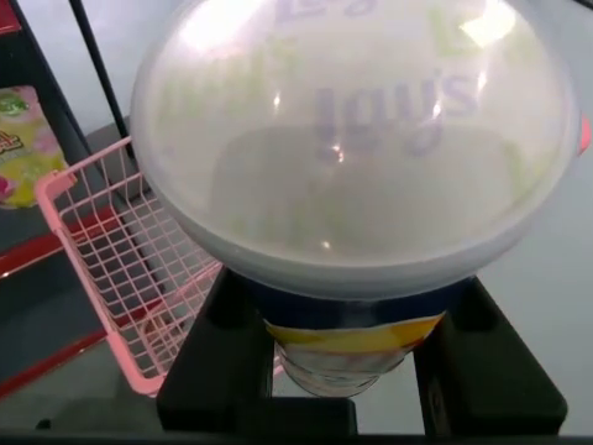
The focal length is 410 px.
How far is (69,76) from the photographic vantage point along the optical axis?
56.21 inches

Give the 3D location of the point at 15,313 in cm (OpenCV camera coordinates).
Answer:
(-67.6, 21.9, 99.4)

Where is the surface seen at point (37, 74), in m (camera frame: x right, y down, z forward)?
(-0.393, -0.224, 0.629)

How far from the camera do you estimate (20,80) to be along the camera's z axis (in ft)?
2.038

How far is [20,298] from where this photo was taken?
39.73 inches

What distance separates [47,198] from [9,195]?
0.239 meters

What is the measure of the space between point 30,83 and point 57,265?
563 mm

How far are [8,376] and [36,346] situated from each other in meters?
0.080

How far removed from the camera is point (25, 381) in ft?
3.225

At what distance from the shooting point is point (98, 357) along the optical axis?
110.1 cm

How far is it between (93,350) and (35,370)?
0.135 metres

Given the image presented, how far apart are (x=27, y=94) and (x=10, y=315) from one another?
63.1cm

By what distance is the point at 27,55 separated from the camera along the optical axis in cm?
60.8

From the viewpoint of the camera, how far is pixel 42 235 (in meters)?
0.706

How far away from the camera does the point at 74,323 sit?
3.301ft

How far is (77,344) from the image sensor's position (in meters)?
1.005

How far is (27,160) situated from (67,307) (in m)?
0.489

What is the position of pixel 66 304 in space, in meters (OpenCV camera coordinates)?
(-0.569, 0.204, 1.019)
